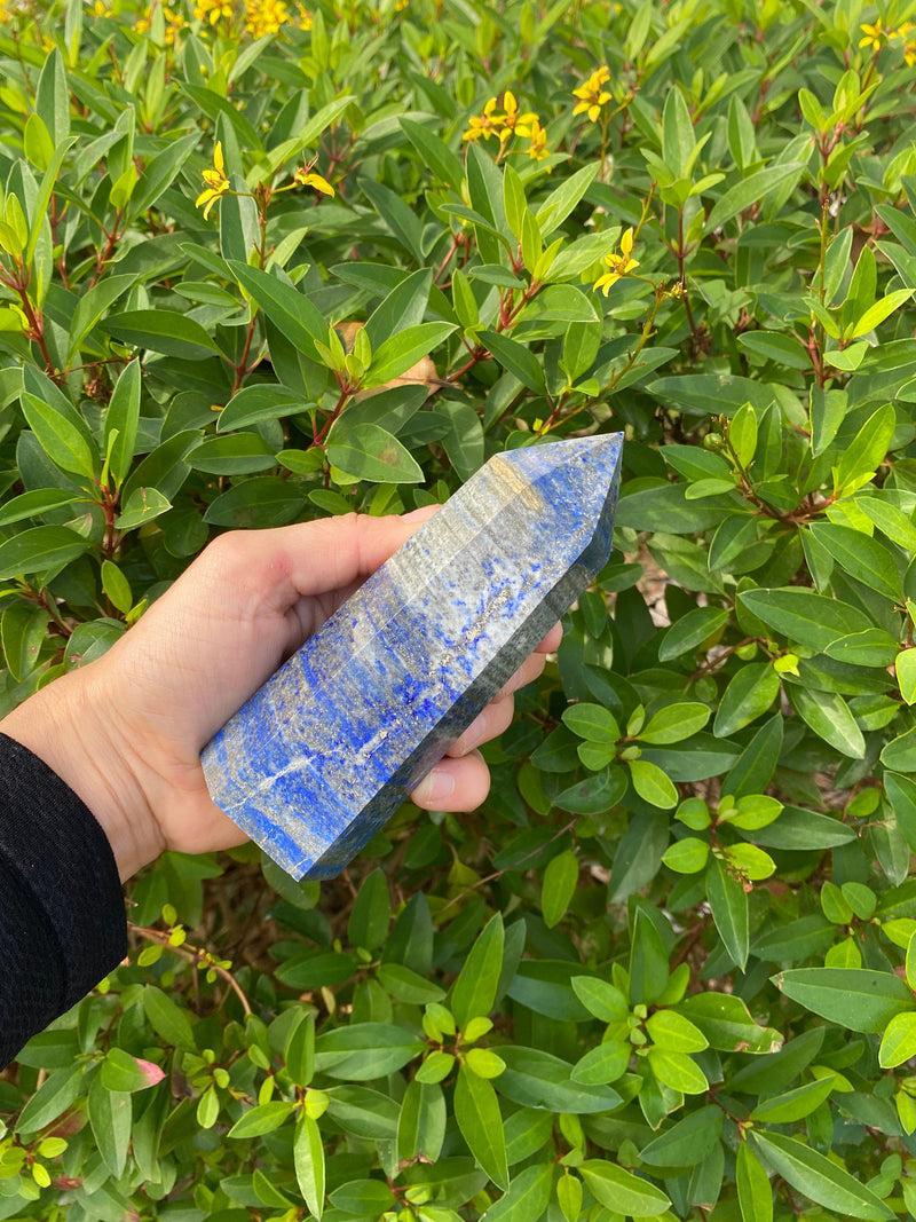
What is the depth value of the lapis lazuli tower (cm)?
32.7 cm
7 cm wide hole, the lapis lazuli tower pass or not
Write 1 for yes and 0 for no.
1
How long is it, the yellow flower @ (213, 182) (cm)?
2.5 cm
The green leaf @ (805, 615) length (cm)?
4.4 cm
